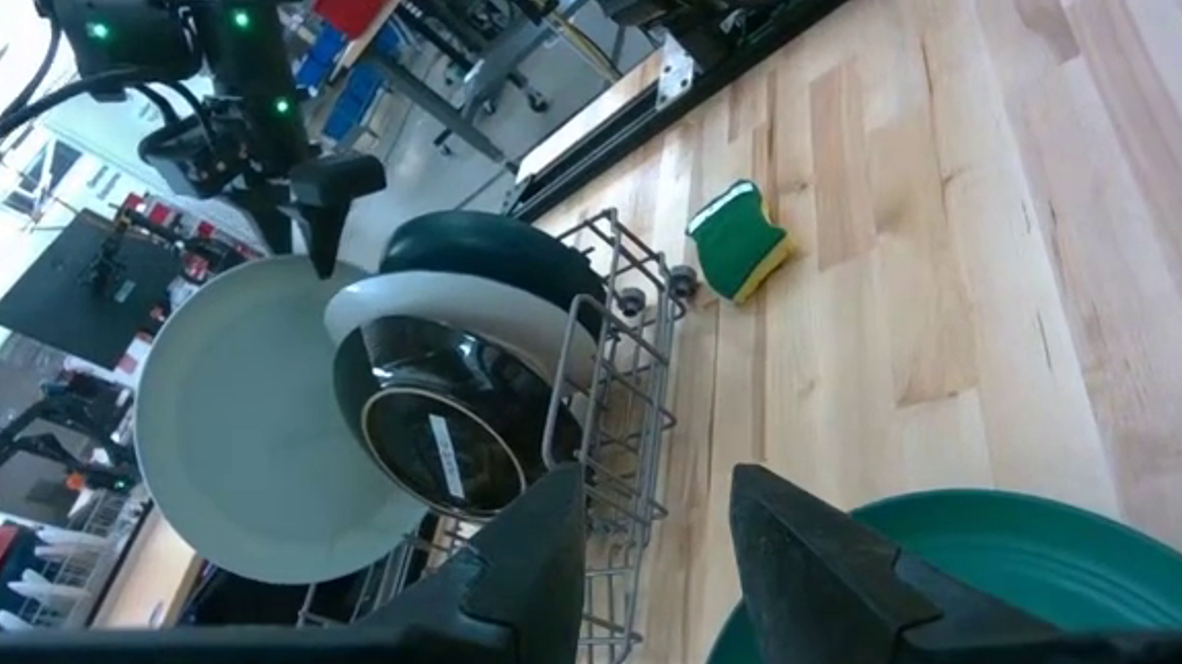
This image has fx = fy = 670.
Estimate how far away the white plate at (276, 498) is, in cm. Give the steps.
Physical size ≈ 25.8 cm
Edges: (225, 274), (308, 583)
Size in the image = √((308 − 225)² + (583 − 274)²) = 320 px
Depth = focal length × physical size ÷ size in the image = 670 × 25.8 ÷ 320 = 54.0 cm
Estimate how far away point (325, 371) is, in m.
0.570
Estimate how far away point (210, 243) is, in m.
2.819
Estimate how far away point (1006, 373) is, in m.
0.340
